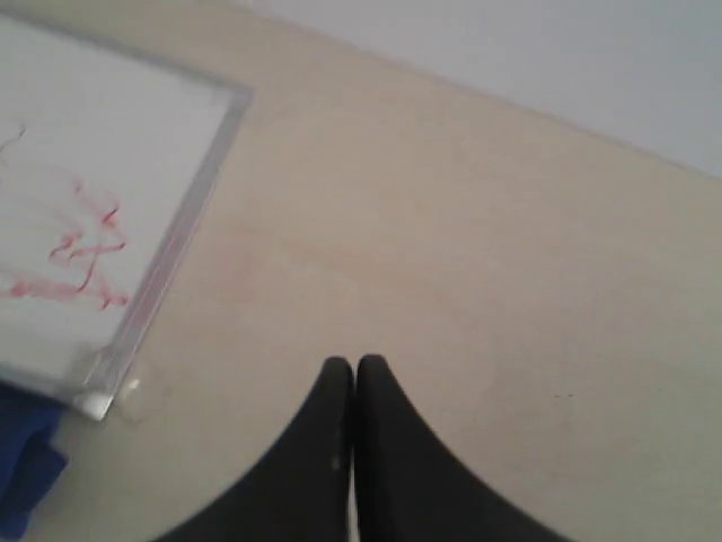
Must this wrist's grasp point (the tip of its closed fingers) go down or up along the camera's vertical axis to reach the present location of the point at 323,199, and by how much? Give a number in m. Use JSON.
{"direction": "up", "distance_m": 0.074}

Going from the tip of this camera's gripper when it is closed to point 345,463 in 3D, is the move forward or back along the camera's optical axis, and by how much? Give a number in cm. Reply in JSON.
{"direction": "back", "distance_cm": 2.7}

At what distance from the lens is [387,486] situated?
79 millimetres

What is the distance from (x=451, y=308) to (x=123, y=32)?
377mm

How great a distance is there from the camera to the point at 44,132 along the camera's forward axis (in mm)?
428

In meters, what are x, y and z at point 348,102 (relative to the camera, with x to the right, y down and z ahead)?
(-0.011, -0.137, 0.525)

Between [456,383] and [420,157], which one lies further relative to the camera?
[420,157]

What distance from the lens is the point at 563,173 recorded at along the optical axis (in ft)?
1.790

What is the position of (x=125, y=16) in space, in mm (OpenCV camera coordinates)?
(-213, -211, 512)

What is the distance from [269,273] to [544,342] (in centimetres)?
22.6

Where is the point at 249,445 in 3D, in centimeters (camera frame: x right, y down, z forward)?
(-7.0, 12.7, 35.9)

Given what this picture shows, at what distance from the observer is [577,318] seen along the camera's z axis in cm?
46.7

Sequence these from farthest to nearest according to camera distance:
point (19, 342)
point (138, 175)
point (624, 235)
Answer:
point (624, 235) → point (138, 175) → point (19, 342)

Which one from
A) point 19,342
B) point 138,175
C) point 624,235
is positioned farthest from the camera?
point 624,235

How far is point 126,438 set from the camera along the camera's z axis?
0.343 meters

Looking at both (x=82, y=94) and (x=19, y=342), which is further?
(x=82, y=94)

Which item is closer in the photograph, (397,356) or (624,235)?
(397,356)

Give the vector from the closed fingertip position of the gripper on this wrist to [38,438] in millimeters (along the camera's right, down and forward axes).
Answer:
(-176, 70, 185)

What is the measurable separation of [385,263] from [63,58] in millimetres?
318

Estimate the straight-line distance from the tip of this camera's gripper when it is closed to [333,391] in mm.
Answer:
13

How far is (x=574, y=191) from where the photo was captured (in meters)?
0.538

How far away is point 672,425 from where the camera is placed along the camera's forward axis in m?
0.441

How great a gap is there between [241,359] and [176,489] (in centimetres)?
8.7

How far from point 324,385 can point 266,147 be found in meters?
0.386

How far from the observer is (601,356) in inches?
17.92

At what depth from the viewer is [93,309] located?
371 millimetres

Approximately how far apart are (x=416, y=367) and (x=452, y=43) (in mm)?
305
